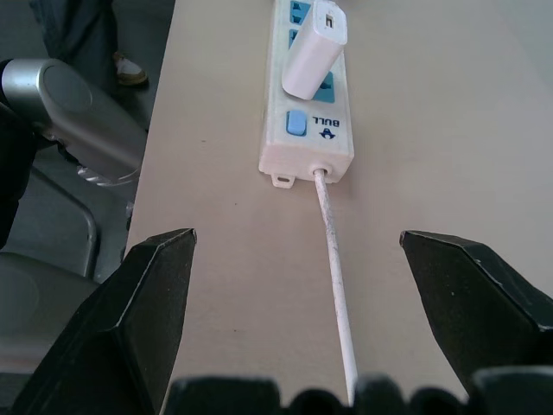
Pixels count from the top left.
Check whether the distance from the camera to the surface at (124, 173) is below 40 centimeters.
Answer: no
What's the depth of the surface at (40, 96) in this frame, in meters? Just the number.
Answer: 0.364
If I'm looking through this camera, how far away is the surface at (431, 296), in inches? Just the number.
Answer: 3.4
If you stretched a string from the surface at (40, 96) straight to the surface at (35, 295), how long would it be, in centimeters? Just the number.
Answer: 20.9
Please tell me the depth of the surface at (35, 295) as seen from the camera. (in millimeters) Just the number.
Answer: 328
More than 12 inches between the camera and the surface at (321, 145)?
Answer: no
